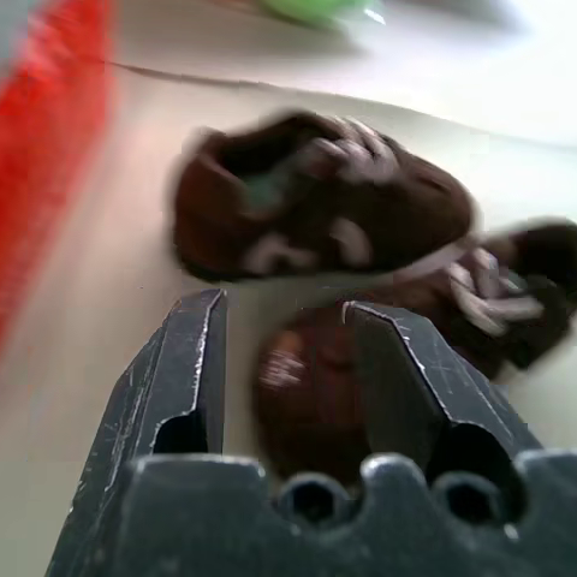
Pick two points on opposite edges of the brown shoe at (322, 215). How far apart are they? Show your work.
Real size ≈ 6.6 cm
Edge pixels: (317, 116), (325, 271)
Size in the image = √((325 - 317)² + (271 - 116)²) = 155 px
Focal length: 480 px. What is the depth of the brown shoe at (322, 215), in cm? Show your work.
Depth = focal length × real size / size in the image = 480 × 6.6 / 155 = 20.4 cm
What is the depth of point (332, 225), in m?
0.20
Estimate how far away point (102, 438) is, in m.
0.06
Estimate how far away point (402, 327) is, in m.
0.08
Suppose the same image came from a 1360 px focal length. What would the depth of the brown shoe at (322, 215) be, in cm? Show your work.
Depth = focal length × real size / size in the image = 1360 × 6.6 / 155 = 57.9 cm
